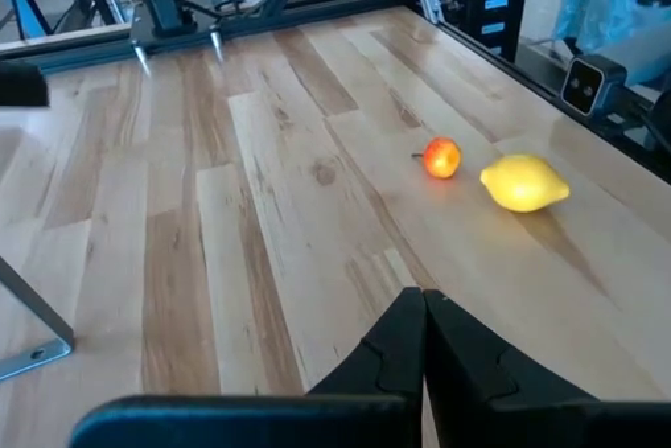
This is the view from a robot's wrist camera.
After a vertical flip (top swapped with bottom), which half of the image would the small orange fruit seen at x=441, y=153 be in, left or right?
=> right
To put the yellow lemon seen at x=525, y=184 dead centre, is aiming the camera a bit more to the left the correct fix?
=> no
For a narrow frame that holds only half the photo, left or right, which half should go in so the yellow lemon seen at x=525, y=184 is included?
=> right
